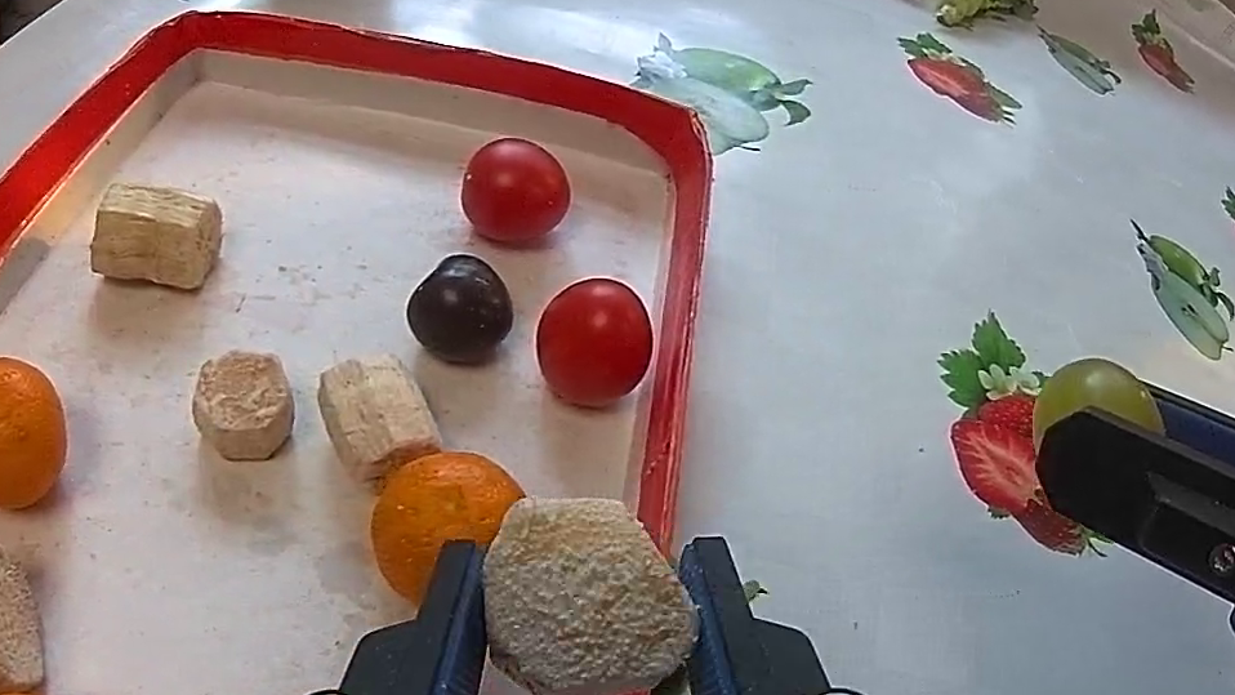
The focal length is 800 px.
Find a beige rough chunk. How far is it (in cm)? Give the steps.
Pixel: (589, 615)
Edge pixels: (486, 602), (687, 597)
Size in the image = √((687 − 486)² + (602 − 597)²) = 201 px
Physical size ≈ 2.7 cm
Distance from the camera = focal length × physical size ÷ size in the image = 800 × 2.7 ÷ 201 = 10.7 cm
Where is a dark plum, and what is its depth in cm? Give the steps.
Pixel: (463, 312)
Edge pixels: (426, 351), (501, 276)
Size in the image = √((501 − 426)² + (351 − 276)²) = 106 px
Physical size ≈ 2.7 cm
Distance from the camera = focal length × physical size ÷ size in the image = 800 × 2.7 ÷ 106 = 20.4 cm
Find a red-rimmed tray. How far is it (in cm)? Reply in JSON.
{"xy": [680, 338], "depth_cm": 20.1}
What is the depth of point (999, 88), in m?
0.402
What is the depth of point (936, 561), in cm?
20.0
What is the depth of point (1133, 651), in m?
0.189
